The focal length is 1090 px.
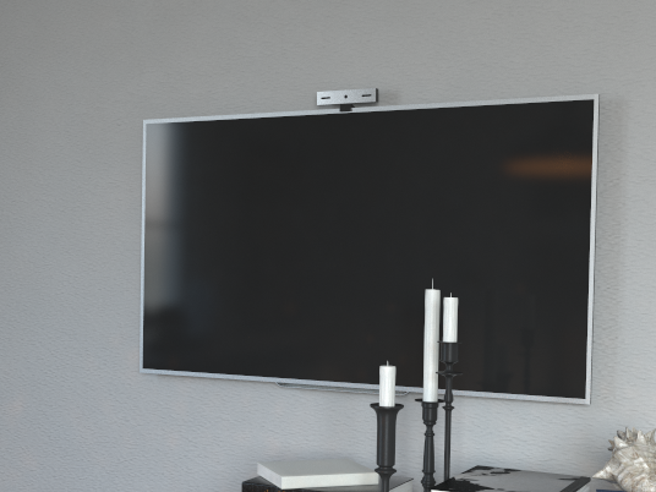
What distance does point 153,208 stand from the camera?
2.58 m

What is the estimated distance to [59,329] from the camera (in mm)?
2737

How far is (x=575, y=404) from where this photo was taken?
86.6 inches

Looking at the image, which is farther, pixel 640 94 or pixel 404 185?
pixel 404 185

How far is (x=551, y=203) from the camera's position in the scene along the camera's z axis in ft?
7.20

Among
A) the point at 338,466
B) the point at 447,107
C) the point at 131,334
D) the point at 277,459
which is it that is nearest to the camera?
the point at 338,466

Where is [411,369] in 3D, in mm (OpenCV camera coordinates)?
(177, 261, 2302)

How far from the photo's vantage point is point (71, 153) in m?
2.73

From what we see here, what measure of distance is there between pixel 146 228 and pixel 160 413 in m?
0.45

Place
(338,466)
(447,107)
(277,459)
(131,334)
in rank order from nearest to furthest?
1. (338,466)
2. (447,107)
3. (277,459)
4. (131,334)

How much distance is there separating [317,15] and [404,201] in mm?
480

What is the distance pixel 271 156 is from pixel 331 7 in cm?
35

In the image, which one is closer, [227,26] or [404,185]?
[404,185]

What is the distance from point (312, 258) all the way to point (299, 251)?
0.04 m

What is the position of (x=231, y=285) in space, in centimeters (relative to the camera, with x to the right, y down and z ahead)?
(-22, 9, 249)

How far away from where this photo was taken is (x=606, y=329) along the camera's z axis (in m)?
2.18

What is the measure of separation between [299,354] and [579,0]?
941mm

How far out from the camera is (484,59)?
2.30 m

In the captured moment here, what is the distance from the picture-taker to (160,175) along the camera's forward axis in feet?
8.45

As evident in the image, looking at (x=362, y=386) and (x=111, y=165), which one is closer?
(x=362, y=386)

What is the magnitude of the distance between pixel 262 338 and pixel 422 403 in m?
0.52

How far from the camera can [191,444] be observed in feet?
8.42

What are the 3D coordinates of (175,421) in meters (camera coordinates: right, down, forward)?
(-0.37, 0.42, 2.59)
